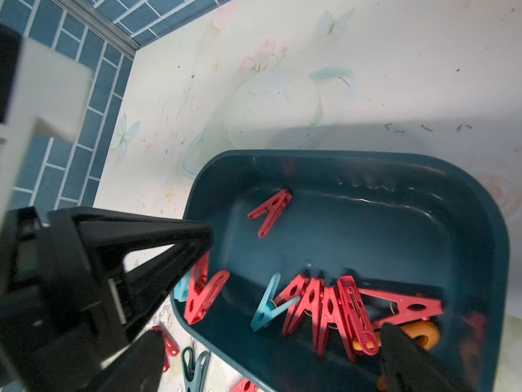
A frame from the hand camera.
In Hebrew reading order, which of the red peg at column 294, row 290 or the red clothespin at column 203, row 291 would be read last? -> the red clothespin
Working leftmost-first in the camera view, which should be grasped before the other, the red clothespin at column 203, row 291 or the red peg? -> the red clothespin
